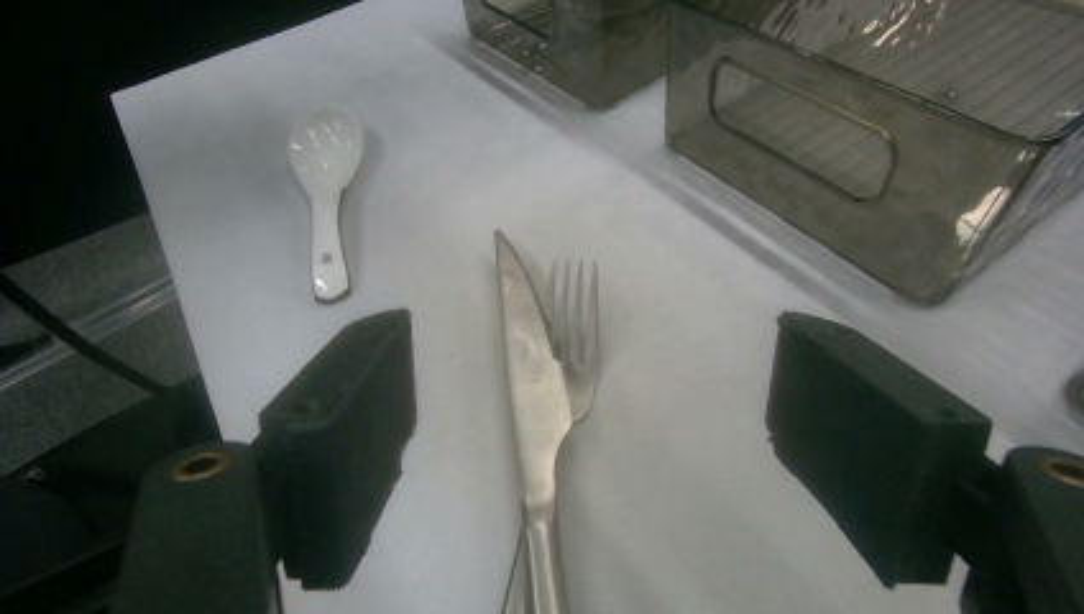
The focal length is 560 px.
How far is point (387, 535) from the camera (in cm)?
18.4
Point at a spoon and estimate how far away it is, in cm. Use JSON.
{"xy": [325, 134], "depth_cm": 31.9}
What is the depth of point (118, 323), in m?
1.158
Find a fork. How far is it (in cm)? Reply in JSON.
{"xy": [573, 323], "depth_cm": 23.0}
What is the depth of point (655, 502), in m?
0.180
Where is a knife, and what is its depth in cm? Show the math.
Location: (535, 377)
Endpoints: (515, 423), (571, 417)
Apparent size = √((571 - 515)² + (423 - 417)²) = 56 px
Real size ≈ 1.9 cm
Depth = focal length × real size / apparent size = 560 × 1.9 / 56 = 19.0 cm
